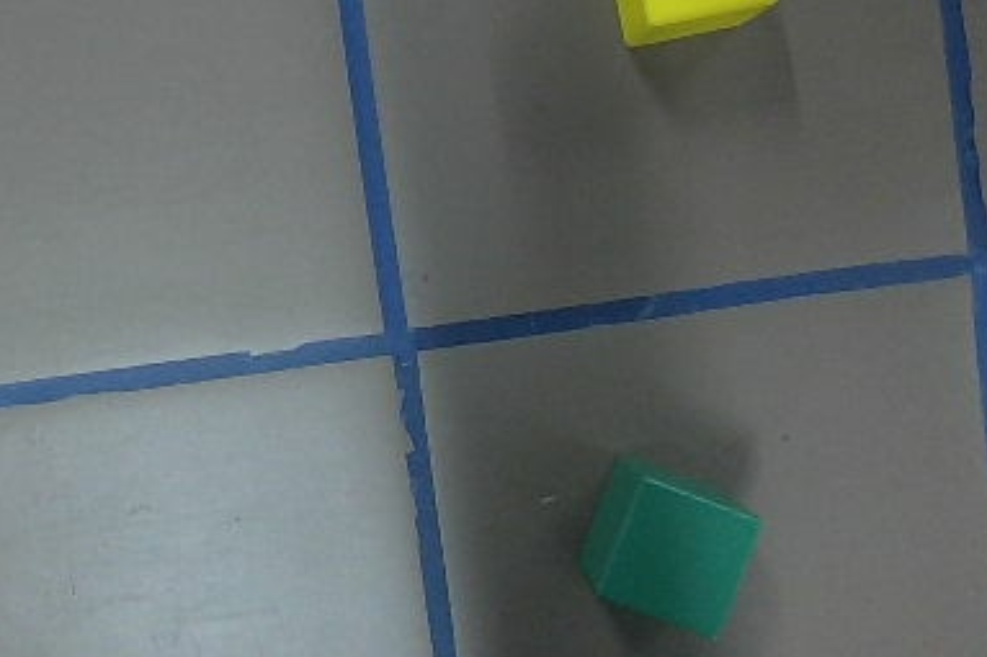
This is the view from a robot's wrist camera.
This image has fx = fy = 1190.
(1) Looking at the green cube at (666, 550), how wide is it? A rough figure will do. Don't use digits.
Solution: Fifty-eight millimetres.
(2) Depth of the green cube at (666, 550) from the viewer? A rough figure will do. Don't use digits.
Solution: Four hundred forty-six millimetres.
